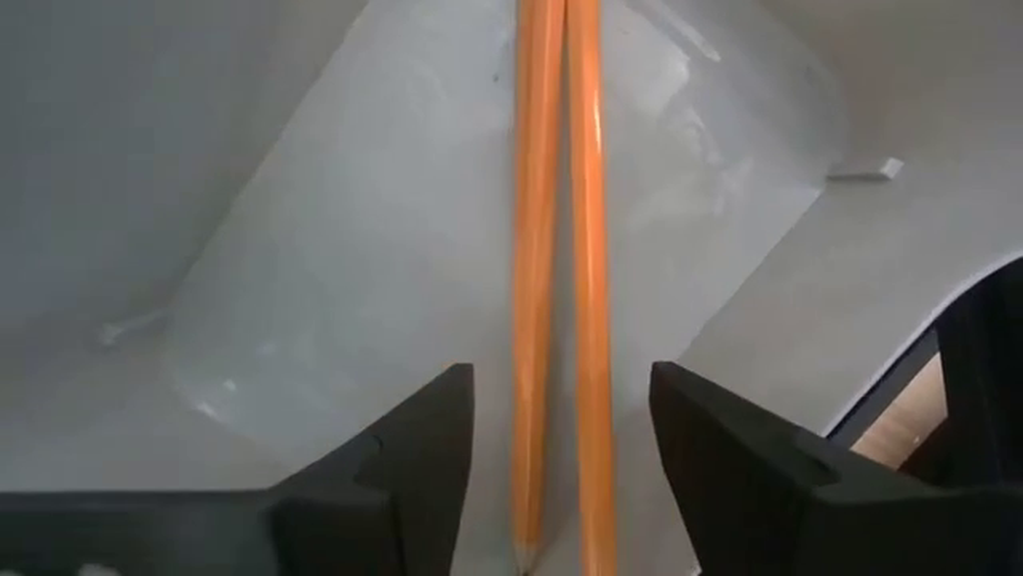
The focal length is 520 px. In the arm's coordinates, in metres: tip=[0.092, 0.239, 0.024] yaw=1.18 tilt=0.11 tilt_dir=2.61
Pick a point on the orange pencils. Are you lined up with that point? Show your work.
Orange pencils: pixel (537, 240)
Where the gripper would land: (550, 327)
Error right in the image ≈ -0.003 m
Error up in the image ≈ 0.024 m
Image right, in the arm's axes = (cos(yaw), sin(yaw)) = (cos(1.18), sin(1.18)) = (0.381, 0.925)
Image up, in the arm's axes = (-sin(yaw), cos(yaw)) = (-0.925, 0.381)
Move = error right * image right + error up * image up = -0.003 * (0.381, 0.925) + 0.024 * (-0.925, 0.381) = (-0.023, 0.006) m
Target = tip + move = (0.092, 0.239) + (-0.023, 0.006) = (0.069, 0.245) m
Distance to move = sqrt((-0.023)^2 + 0.006^2) = 0.024 m
Lined up (within 0.02 m)? 0.024 >= 0.02, so no
